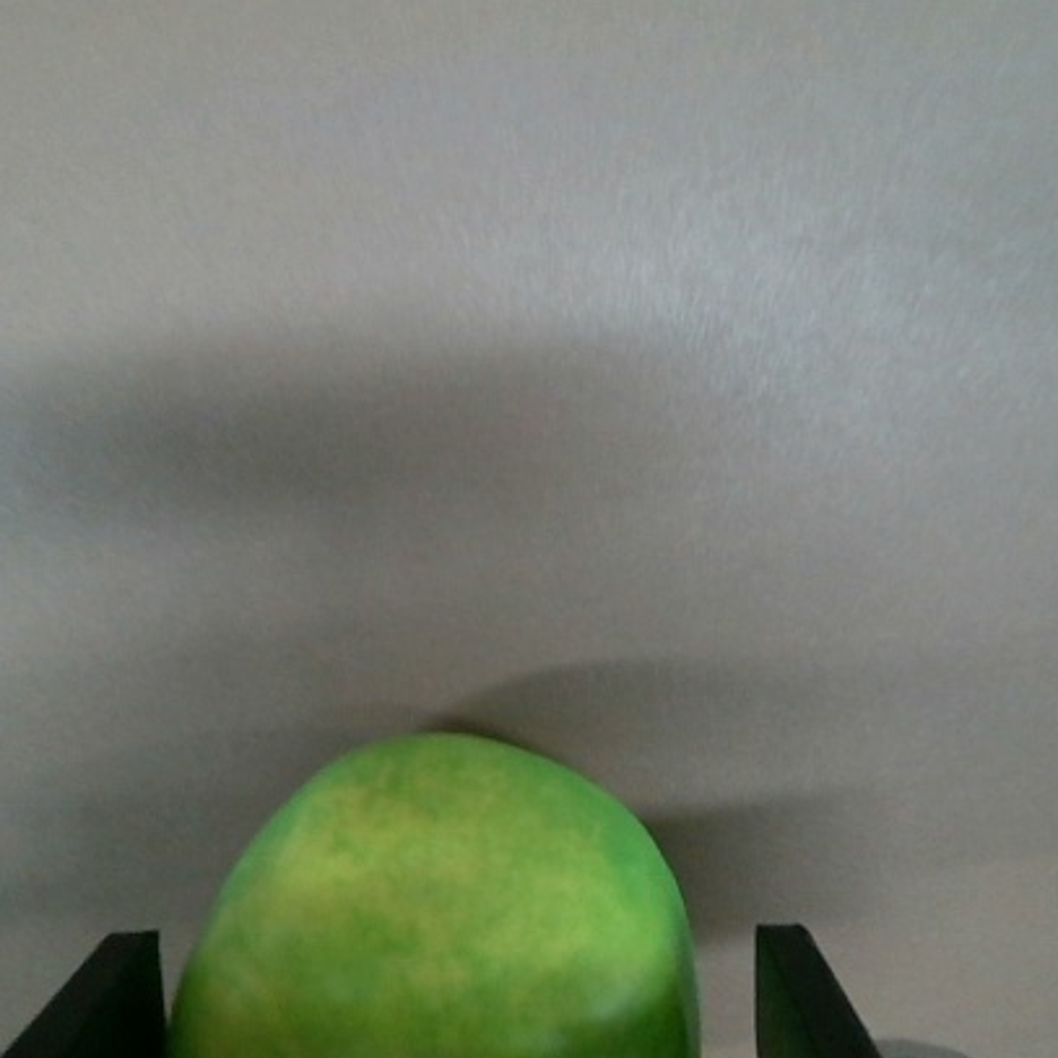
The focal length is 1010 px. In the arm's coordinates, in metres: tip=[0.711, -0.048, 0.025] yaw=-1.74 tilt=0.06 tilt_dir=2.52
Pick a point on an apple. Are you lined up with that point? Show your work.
Apple: at (435, 994)
Going straight down, the gripper lands at: (459, 947)
Error right in the picture ≈ 0.000 m
Error up in the picture ≈ 0.016 m (measured parallel to the ground, though from here the point appears below the landing spot)
Picture right, in the arm's axes = (cos(yaw), sin(yaw)) = (cos(-1.74), sin(-1.74)) = (-0.168, -0.986)
Picture up, in the arm's axes = (-sin(yaw), cos(yaw)) = (0.986, -0.168)
Move = error right · picture right + error up · picture up = 0.000 · (-0.168, -0.986) + 0.016 · (0.986, -0.168) = (0.016, -0.003) m
Goal = tip + move = (0.711, -0.048) + (0.016, -0.003) = (0.727, -0.051) m
Length of the move = √(0.016² + (-0.003)²) = 0.016 m
Lined up (within 0.02 m)? 0.016 < 0.02, so yes
